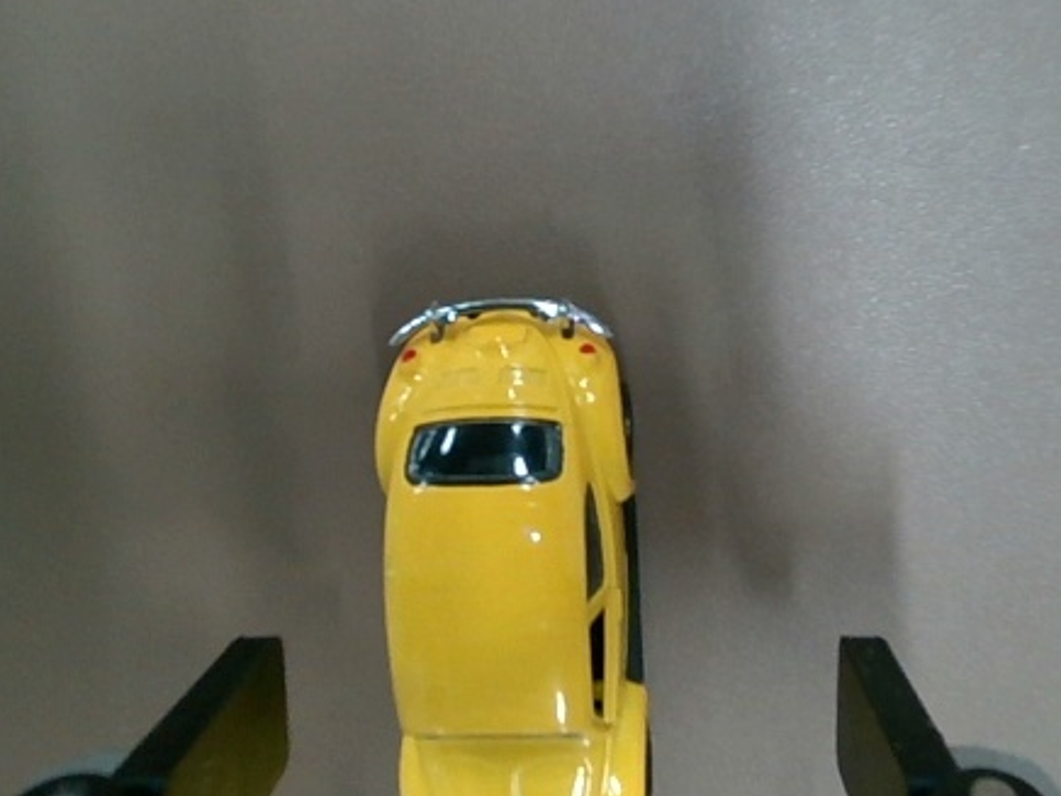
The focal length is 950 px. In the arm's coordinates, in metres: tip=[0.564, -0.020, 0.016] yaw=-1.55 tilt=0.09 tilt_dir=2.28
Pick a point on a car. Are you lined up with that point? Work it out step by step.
Car: pixel (504, 583)
Where the gripper would land: (564, 656)
Error right in the picture: about -0.009 m
Error up in the picture: about 0.016 m
Picture right, in the arm's axes = (cos(yaw), sin(yaw)) = (cos(-1.55), sin(-1.55)) = (0.021, -1.000)
Picture up, in the arm's axes = (-sin(yaw), cos(yaw)) = (1.000, 0.021)
Move = error right * picture right + error up * picture up = -0.009 * (0.021, -1.000) + 0.016 * (1.000, 0.021) = (0.016, 0.009) m
Target = tip + move = (0.564, -0.020) + (0.016, 0.009) = (0.580, -0.011) m
Length of the move = sqrt(0.016^2 + 0.009^2) = 0.018 m
Lined up (within 0.02 m)? 0.018 < 0.02, so yes
